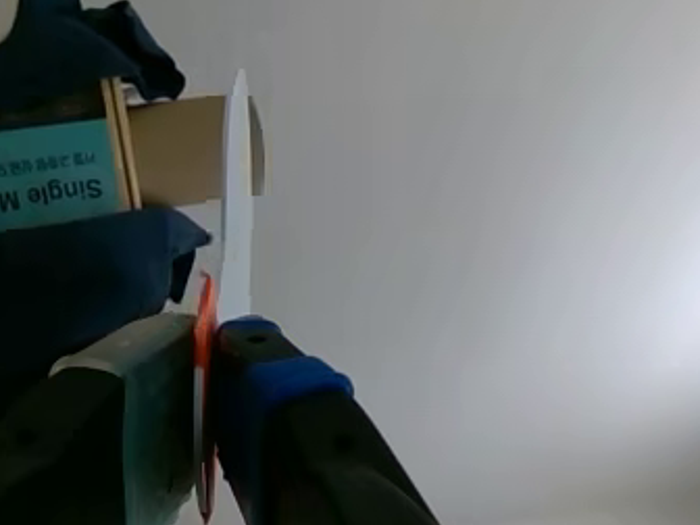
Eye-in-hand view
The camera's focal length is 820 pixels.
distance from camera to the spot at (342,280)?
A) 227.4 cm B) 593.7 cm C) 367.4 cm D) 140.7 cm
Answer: D)
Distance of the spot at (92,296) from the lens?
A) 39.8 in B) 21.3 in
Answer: B)
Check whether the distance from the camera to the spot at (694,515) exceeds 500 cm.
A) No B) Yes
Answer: A)
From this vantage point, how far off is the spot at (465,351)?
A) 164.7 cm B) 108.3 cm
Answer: A)
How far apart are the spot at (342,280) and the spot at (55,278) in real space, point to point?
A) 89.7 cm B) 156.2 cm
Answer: A)
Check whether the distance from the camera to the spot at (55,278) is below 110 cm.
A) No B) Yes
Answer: B)
